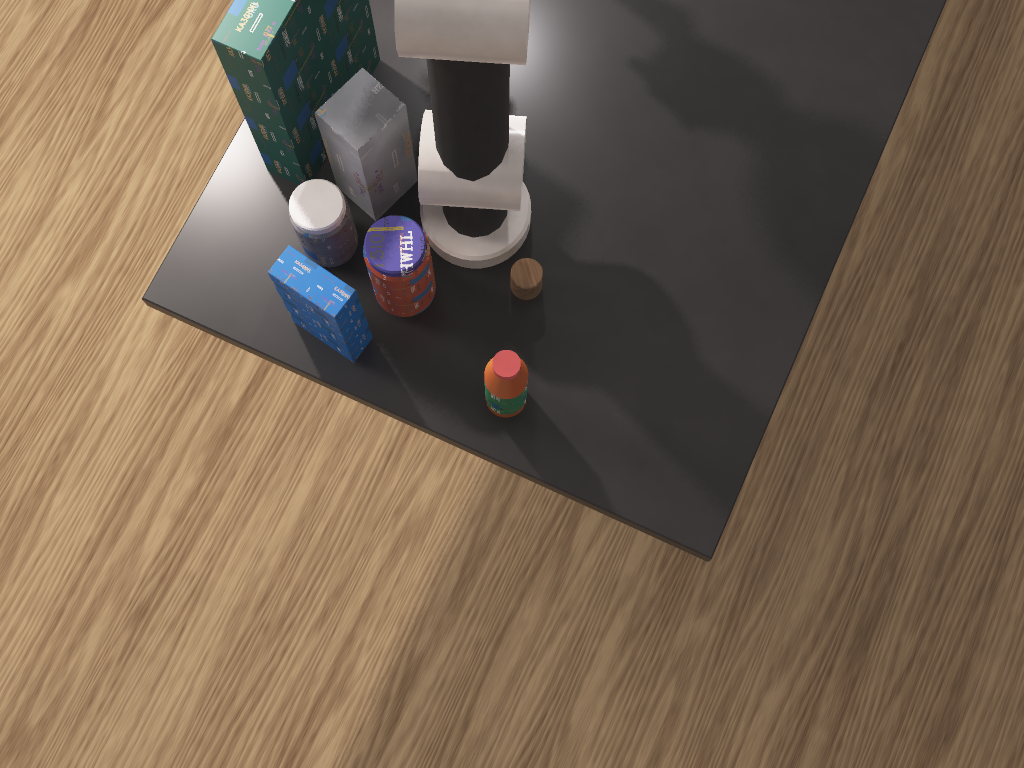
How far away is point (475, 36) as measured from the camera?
3.383 feet

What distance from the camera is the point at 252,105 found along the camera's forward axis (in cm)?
134.5

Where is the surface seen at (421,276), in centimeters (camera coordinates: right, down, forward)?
(-10.0, -11.8, 137.5)

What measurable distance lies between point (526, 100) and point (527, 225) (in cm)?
18.2

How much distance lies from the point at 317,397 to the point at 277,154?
2.982 feet

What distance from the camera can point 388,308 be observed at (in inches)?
57.51

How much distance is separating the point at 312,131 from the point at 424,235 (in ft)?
0.701

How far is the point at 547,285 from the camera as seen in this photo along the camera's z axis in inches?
58.87

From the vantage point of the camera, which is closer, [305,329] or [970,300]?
[305,329]

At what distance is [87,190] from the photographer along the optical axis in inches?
95.00

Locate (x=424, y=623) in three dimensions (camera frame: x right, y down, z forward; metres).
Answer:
(-0.155, 0.423, 2.209)

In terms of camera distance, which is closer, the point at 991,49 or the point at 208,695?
the point at 208,695

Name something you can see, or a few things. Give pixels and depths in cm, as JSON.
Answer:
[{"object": "jar", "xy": [400, 265], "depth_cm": 134.0}, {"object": "bottle", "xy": [506, 384], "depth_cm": 133.7}]

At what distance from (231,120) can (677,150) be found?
3.955 feet

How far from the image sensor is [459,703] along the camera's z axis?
2.175 metres

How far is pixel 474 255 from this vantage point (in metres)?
1.467

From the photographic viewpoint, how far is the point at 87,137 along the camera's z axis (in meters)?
2.441

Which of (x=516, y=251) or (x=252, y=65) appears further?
(x=516, y=251)
